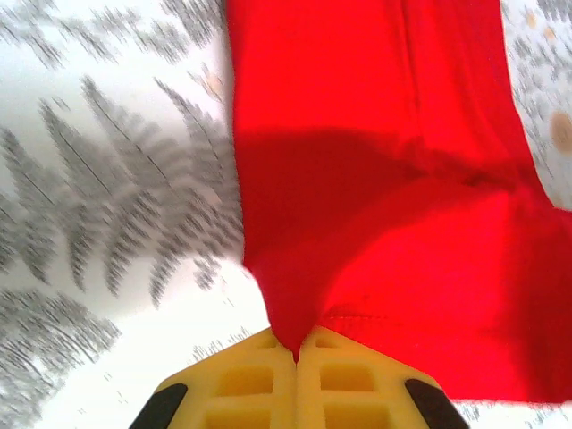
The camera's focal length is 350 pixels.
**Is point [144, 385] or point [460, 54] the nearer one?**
Point [144, 385].

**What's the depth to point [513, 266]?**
24.3 centimeters.

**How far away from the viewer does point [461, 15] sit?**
24.6 centimeters.

